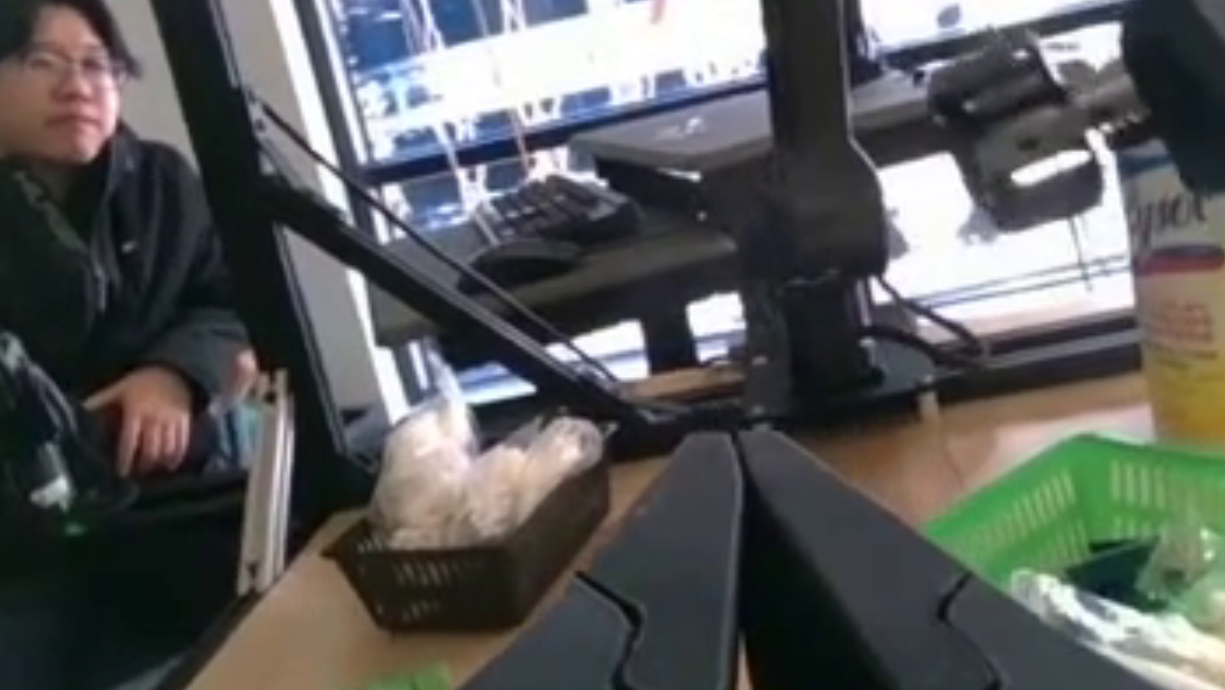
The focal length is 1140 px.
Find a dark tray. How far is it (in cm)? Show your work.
Position in the image: (428, 590)
Edge pixels: (358, 592), (590, 537)
Span in pixels = sqrt((590 - 358)**2 + (592 - 537)**2) = 238 px
Real span ~ 12.7 cm
Depth = focal length * real span / span in pixels = 1140 * 12.7 / 238 = 60.8 cm
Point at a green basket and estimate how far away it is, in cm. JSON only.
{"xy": [1104, 488], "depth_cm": 49.9}
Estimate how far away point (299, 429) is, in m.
0.773
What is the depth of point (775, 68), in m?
0.660
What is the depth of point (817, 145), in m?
0.678
